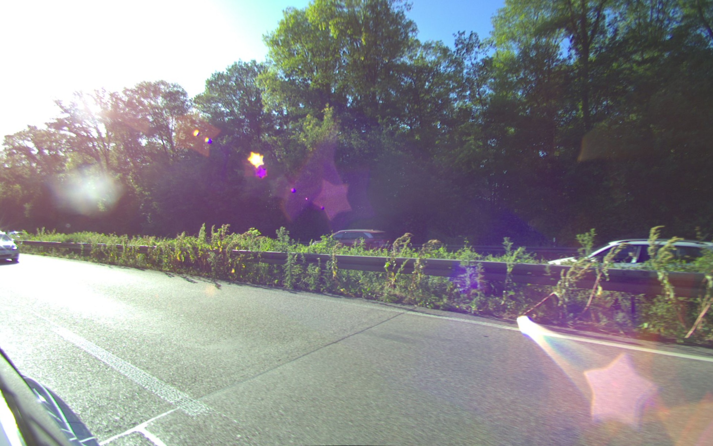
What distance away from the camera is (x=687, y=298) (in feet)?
16.9

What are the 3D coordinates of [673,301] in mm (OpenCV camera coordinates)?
(4454, 1065, 5122)

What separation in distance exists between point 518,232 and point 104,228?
60.7 metres

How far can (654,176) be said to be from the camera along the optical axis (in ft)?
66.6

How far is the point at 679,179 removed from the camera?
19977 mm

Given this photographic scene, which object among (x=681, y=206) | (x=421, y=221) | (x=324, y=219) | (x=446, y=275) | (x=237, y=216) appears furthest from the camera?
(x=237, y=216)

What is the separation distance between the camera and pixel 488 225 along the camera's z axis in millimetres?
25675

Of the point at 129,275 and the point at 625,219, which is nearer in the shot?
the point at 129,275

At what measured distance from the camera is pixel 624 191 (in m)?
20.8

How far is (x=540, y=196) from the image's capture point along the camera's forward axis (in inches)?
964

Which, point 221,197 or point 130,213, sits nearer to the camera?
point 221,197

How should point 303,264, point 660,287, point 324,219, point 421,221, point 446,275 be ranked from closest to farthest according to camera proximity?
point 660,287 → point 446,275 → point 303,264 → point 421,221 → point 324,219

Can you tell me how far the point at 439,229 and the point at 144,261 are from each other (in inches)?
755

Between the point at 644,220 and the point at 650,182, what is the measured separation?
2.10m

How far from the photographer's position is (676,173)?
20.2 meters

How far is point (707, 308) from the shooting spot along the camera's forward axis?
4.99 metres

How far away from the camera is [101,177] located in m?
67.0

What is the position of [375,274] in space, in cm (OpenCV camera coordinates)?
(55, 116, 845)

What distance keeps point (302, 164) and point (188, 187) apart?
18.8 metres

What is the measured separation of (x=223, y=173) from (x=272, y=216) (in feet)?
27.8

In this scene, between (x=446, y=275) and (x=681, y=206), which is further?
(x=681, y=206)

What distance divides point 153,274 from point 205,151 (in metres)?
37.0

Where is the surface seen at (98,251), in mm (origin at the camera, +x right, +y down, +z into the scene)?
(-11962, 1341, 17527)
